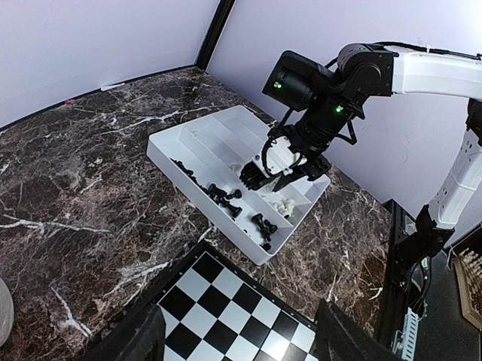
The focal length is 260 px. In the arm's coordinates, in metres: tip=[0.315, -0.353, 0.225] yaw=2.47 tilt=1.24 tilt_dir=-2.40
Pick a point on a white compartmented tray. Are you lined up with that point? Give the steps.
White compartmented tray: at (221, 139)
Where the gripper would land if lowered straight down: (164, 358)
Error right in the image: about 0.050 m
Error up in the image: about 0.391 m
Image right, in the arm's axes = (cos(yaw), sin(yaw)) = (cos(2.47), sin(2.47)) = (-0.783, 0.622)
Image up, in the arm's axes = (-sin(yaw), cos(yaw)) = (-0.622, -0.783)
Move = error right * image right + error up * image up = 0.050 * (-0.783, 0.622) + 0.391 * (-0.622, -0.783) = (-0.282, -0.275) m
Target = tip + move = (0.315, -0.353) + (-0.282, -0.275) = (0.033, -0.628) m
Length of the move = sqrt((-0.282)^2 + (-0.275)^2) = 0.394 m
Lined up (within 0.02 m)? 0.394 >= 0.02, so no
